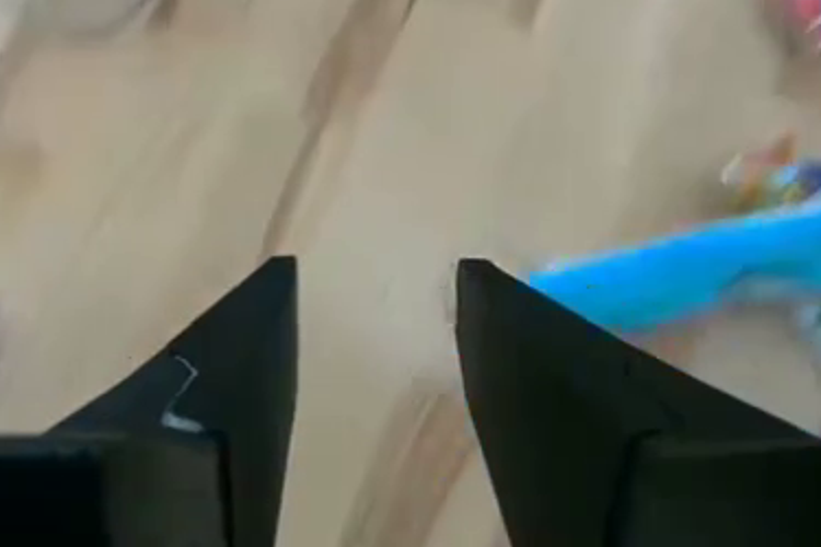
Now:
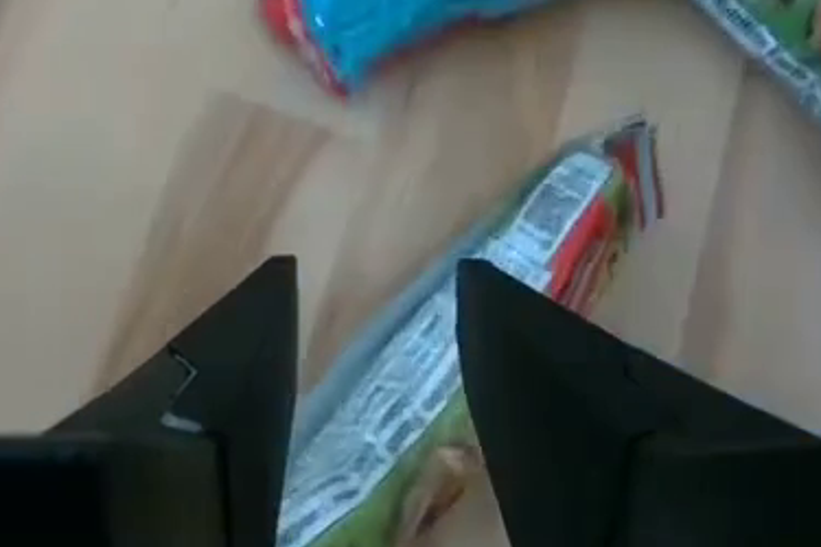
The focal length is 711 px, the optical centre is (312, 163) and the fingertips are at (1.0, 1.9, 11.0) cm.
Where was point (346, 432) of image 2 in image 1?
out of view
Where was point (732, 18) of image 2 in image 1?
out of view
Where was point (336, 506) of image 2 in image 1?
out of view
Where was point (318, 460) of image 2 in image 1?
out of view
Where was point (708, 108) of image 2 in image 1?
[805, 408]
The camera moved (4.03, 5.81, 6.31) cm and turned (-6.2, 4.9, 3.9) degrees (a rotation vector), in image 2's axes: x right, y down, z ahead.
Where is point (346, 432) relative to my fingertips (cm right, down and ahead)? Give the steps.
Match in image 1: out of view, so can't triangulate
Depth ≈ 15.1 cm
Right of the camera = (x - centre x) · depth / focal length = (346 - 312) · 15.1 / 711 = 0.7 cm
Down from the camera = (y - centre y) · depth / focal length = (432 - 163) · 15.1 / 711 = 5.7 cm
Offset = (right, down, depth) - fingertips = (0.7, 5.7, 15.1) - (1.0, 1.9, 11.0) = (-0.3, 3.8, 4.1) cm
If I closed now, would that point be between the fingertips? no
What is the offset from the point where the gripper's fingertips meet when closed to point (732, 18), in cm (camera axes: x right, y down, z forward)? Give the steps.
Match in image 1: out of view, so can't triangulate
Depth ≈ 17.8 cm
Right of the camera = (x - centre x) · depth / focal length = (732 - 312) · 17.8 / 711 = 10.5 cm
Down from the camera = (y - centre y) · depth / focal length = (18 - 163) · 17.8 / 711 = -3.6 cm
Offset = (right, down, depth) - fingertips = (10.5, -3.6, 17.8) - (1.0, 1.9, 11.0) = (9.5, -5.5, 6.8) cm
If I closed now, would that point be between the fingertips? no
